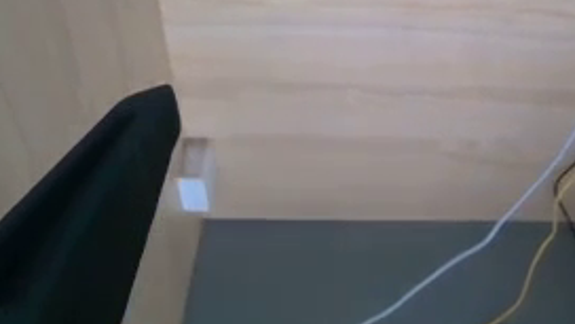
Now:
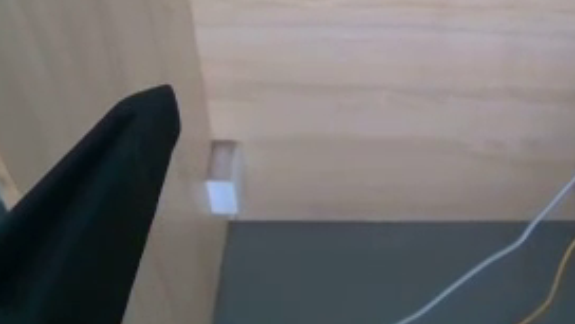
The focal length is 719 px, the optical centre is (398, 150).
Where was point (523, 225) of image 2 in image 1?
[491, 225]
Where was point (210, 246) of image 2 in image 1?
[182, 244]
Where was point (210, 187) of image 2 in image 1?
[181, 184]
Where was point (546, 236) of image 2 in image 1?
[517, 236]
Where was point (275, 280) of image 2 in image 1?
[248, 277]
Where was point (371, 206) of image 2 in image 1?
[345, 205]
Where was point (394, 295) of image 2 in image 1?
[366, 293]
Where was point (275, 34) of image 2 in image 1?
[244, 32]
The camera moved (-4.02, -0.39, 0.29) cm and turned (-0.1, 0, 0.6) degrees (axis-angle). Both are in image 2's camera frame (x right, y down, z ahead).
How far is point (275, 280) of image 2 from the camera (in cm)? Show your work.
In image 1: (248, 277)
Lens distortion: small
With the camera's turn undone = (248, 277) rotated by (0.1, 0, -0.6) degrees = (249, 277)
Parallax in x = 249 - 275 = -26 px
Pixels from centre = 249 - 398 = -149 px
Depth = (focal length * move right - pixels from centre * move ahead) / parallax = (719 * (-4.02) - (-149) * 0.29) / (-26) = (-2890.38 - (-43.21)) / (-26) = -2847.17 / (-26) = 109.5 cm
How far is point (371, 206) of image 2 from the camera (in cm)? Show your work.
In image 1: (345, 205)
Lens distortion: small
With the camera's turn undone = (345, 205) rotated by (0.1, 0, -0.6) degrees = (346, 204)
Parallax in x = 346 - 371 = -25 px
Pixels from centre = 346 - 398 = -52 px
Depth = (focal length * move right - pixels from centre * move ahead) / parallax = (719 * (-4.02) - (-52) * 0.29) / (-25) = (-2890.38 - (-15.08)) / (-25) = -2875.3 / (-25) = 115.0 cm
